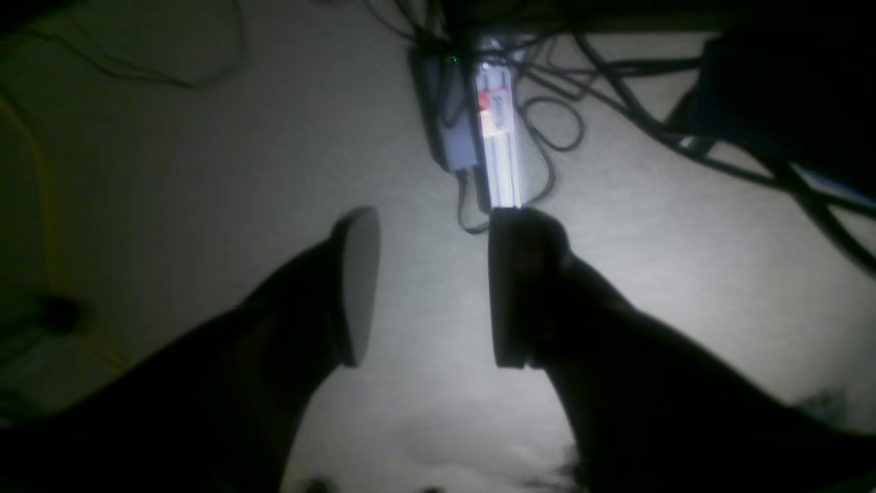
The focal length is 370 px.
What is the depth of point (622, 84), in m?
0.68
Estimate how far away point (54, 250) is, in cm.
69.5
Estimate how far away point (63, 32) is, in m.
0.54
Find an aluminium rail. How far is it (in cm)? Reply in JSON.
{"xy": [499, 137], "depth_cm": 66.0}
